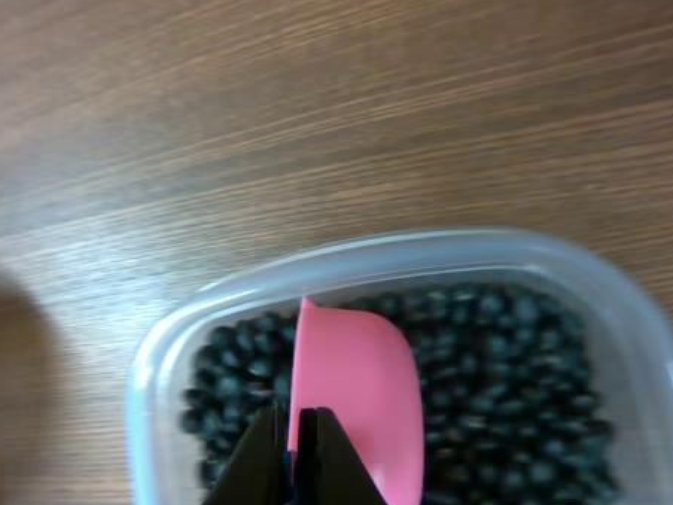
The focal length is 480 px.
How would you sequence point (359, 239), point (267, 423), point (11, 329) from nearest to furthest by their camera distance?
point (267, 423)
point (359, 239)
point (11, 329)

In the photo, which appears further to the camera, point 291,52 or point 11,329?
point 11,329

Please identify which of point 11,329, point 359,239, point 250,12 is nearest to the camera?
point 359,239

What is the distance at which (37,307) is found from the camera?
25.9 centimetres

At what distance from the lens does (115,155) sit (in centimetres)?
25.1

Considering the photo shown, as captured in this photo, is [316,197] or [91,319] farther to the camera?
[91,319]

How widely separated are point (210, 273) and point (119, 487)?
0.122 metres

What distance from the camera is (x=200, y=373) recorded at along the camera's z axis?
0.536 feet

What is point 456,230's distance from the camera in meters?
0.205

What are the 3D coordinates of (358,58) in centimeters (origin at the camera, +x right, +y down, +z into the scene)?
(0.9, -8.8, 22.0)

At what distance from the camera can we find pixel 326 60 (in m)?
0.224

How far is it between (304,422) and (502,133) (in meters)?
0.160

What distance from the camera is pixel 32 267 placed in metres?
0.262

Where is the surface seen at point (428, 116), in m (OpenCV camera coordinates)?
(0.039, -0.058, 0.211)

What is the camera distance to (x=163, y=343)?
161 millimetres

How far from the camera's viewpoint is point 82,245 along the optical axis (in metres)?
0.254

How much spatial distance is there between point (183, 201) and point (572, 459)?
19.4 cm

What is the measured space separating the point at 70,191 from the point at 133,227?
0.048m

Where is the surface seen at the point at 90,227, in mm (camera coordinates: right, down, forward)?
(-135, -14, 253)

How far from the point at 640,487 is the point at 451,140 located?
0.485 ft

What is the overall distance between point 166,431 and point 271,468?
0.109 meters

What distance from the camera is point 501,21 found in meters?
0.206

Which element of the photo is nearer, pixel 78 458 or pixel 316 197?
pixel 316 197
